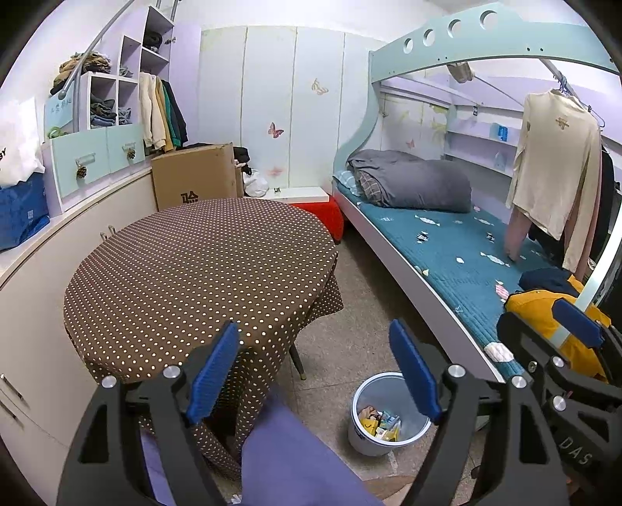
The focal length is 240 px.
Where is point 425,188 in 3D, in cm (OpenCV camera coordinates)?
(75.0, -48.0, 142.6)

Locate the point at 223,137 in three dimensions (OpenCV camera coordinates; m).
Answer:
(-0.708, -0.976, 1.626)

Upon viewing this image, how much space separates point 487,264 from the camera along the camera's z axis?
902 mm

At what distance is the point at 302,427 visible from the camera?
0.340 m

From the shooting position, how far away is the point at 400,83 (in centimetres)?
155.4

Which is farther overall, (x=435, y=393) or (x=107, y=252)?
(x=107, y=252)

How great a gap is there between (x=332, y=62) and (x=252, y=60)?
0.635 meters

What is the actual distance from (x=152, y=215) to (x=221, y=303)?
0.487 meters

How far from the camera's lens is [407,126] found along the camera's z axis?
1.811 meters

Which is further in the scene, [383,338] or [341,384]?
[383,338]

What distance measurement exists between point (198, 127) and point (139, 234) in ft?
5.027

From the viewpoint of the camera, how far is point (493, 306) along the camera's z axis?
0.650 meters

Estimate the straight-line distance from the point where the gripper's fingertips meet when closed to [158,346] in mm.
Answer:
203

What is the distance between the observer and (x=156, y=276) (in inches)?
12.91

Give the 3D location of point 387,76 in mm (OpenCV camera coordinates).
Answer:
(531, -1312, 1282)

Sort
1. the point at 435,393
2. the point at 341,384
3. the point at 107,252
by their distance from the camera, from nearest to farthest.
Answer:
the point at 435,393, the point at 107,252, the point at 341,384

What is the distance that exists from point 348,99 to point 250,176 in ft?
3.385

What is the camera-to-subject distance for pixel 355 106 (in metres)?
1.674

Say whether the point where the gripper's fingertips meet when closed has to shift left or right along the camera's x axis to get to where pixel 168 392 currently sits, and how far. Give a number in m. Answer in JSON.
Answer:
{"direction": "left", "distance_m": 0.048}

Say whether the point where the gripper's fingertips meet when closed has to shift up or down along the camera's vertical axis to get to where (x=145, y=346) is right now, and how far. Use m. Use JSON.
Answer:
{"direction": "down", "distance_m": 0.063}

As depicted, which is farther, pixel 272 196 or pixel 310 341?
pixel 272 196

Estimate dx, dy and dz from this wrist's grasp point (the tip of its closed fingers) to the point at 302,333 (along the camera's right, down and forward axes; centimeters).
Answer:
(-5.3, 32.0, 100.2)

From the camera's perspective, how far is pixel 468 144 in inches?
65.47

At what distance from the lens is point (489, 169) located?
1488 mm

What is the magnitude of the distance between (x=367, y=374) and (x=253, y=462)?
759 millimetres

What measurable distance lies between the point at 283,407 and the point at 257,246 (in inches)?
11.65

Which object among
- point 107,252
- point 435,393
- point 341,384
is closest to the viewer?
point 435,393
